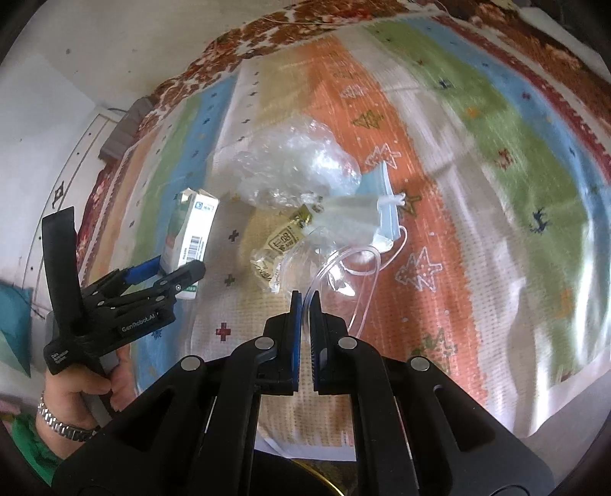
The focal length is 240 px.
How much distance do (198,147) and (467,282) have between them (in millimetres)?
499

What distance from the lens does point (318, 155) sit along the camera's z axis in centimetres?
19.4

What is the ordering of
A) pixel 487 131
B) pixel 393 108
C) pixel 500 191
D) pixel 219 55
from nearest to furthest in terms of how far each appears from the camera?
1. pixel 500 191
2. pixel 487 131
3. pixel 393 108
4. pixel 219 55

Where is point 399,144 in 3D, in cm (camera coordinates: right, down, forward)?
(10.9, -11.0, 23.5)

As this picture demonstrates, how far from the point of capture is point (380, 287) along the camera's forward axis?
184 millimetres

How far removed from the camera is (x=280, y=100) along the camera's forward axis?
359mm

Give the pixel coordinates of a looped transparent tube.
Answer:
(367,263)

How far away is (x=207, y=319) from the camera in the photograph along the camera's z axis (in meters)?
0.238

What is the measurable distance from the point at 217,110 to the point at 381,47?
397mm

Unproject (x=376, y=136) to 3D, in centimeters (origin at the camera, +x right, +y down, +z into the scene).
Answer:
(8.7, -12.5, 25.1)

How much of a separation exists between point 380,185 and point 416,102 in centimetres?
16.7

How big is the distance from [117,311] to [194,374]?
4.24 inches

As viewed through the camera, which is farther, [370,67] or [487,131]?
[370,67]

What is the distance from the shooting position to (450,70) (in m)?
0.252

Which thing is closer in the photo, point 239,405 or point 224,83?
point 239,405

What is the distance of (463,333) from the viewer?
0.141m

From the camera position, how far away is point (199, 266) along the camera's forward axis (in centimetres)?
19.5

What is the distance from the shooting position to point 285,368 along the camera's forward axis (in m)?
0.071
